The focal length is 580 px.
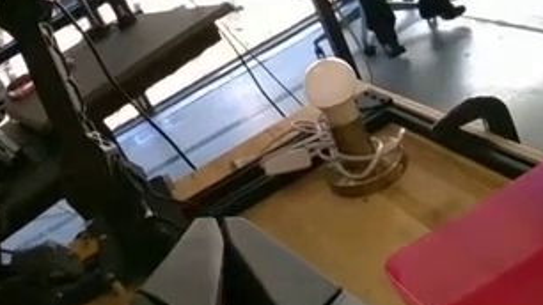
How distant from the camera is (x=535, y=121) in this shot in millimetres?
2188

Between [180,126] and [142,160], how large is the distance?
1.106 feet

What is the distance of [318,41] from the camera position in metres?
3.637

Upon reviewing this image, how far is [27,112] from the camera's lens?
112.8 cm

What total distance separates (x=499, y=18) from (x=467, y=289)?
2786 millimetres

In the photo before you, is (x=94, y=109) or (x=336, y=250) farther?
(x=94, y=109)

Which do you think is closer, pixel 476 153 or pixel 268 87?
pixel 476 153

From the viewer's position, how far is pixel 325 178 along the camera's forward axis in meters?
0.723

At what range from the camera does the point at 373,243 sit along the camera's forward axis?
0.604 meters

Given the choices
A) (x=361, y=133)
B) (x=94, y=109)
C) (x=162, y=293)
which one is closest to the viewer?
(x=162, y=293)

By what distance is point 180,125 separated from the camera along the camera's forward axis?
11.714 feet

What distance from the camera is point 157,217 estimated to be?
2.398 ft

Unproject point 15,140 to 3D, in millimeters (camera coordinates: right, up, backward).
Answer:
(-552, 24, -1169)

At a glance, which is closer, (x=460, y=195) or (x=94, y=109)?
(x=460, y=195)

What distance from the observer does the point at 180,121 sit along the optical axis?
11.896 feet

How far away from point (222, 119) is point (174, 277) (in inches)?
130.60

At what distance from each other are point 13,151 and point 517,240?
0.918 meters

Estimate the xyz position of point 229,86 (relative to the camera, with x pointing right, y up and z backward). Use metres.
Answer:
(-0.282, 0.436, -3.771)

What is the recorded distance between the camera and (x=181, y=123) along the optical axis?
358.4 centimetres

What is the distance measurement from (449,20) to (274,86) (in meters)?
0.999

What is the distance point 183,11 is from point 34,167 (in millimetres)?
486

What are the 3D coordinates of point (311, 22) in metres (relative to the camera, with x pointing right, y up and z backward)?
(0.247, 0.856, -3.848)

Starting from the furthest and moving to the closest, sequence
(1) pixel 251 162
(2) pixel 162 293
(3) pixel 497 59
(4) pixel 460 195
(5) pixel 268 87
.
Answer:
(5) pixel 268 87, (3) pixel 497 59, (1) pixel 251 162, (4) pixel 460 195, (2) pixel 162 293
